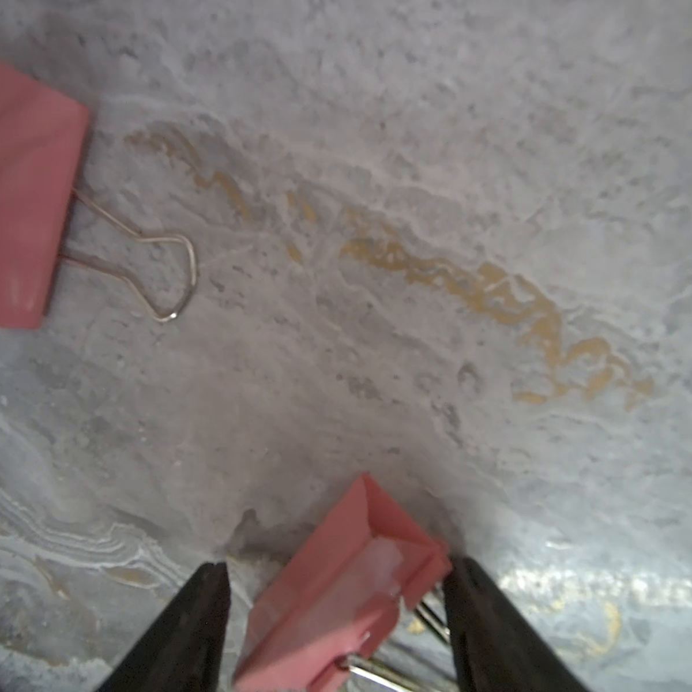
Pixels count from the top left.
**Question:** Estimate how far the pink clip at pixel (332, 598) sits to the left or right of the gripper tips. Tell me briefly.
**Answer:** 0.1 centimeters left, roughly.

